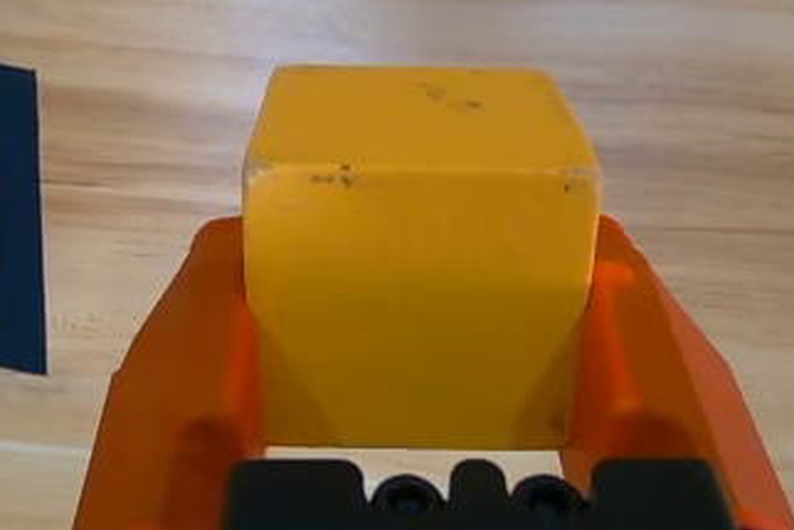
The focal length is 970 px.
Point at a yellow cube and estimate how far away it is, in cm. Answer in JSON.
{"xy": [420, 200], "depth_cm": 11.1}
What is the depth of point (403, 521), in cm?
7.7
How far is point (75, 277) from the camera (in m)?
0.303
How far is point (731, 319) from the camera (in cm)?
29.5
